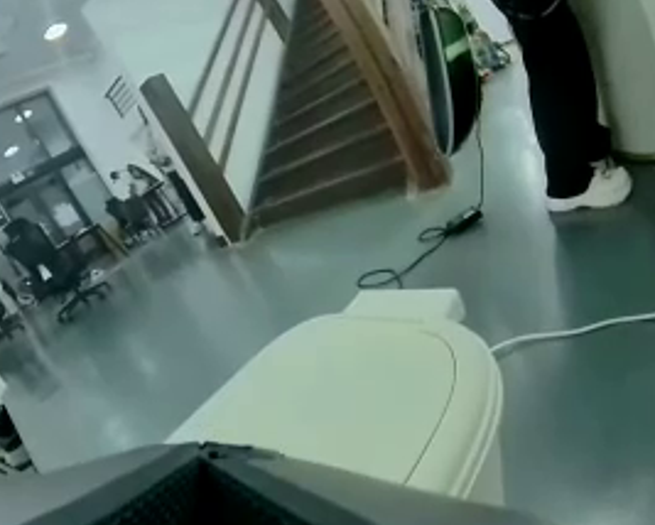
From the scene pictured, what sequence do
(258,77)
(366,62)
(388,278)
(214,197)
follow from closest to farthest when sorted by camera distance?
(388,278) < (366,62) < (214,197) < (258,77)

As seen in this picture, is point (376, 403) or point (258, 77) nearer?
point (376, 403)

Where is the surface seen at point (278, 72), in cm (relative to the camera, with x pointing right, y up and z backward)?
(-38.9, 183.1, -335.6)

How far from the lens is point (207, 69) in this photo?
2654 mm

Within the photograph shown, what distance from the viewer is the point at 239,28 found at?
121.29 inches

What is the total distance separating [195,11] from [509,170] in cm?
276.0

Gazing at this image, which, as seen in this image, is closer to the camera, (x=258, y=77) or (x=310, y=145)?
(x=310, y=145)

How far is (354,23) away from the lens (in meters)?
1.510

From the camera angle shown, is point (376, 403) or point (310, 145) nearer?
point (376, 403)

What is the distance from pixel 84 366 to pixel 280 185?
5.913 feet

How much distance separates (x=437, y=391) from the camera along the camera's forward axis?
0.239 meters

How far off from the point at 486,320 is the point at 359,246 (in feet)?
2.642

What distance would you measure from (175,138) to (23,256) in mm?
2096

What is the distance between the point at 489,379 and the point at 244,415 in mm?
183

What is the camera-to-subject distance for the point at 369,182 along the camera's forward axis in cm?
214.9

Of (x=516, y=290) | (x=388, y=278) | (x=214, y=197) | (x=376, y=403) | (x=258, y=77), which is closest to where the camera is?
(x=376, y=403)

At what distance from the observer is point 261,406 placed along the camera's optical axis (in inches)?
11.36

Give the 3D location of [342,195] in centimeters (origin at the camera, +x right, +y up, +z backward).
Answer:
(9.5, 40.4, -227.8)

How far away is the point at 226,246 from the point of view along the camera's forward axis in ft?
8.975

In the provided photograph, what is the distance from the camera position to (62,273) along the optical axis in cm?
289.3

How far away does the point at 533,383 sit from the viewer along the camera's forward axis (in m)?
0.698

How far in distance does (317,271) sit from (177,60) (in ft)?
6.758

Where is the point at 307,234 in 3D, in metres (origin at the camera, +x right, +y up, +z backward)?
(-0.108, 0.161, -2.138)
